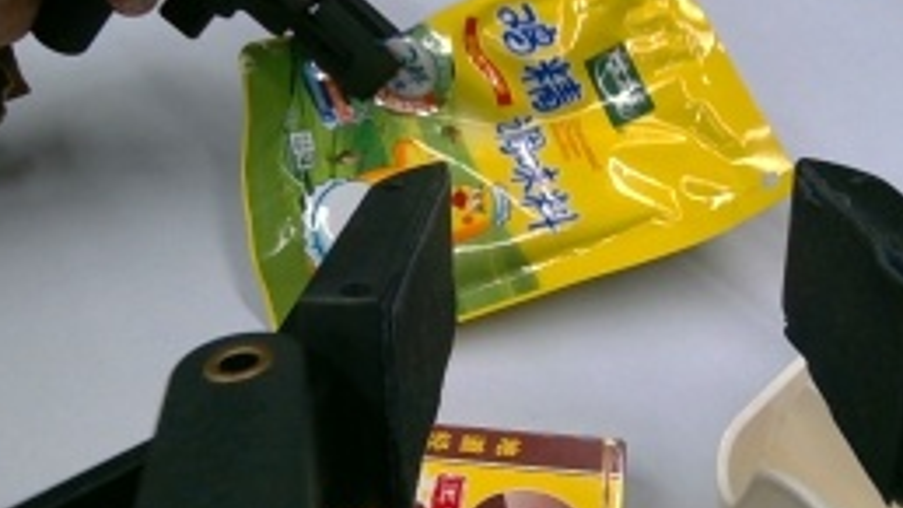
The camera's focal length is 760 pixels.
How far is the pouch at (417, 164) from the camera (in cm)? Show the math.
Real size ~ 20.4 cm
Endpoints: (247, 218), (731, 66)
Apparent size = sqrt((731 - 247)**2 + (218 - 66)**2) = 507 px
Distance from the camera = focal length * real size / apparent size = 760 * 20.4 / 507 = 30.6 cm
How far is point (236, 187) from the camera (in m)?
0.345
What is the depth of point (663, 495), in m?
0.242
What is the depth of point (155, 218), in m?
0.331
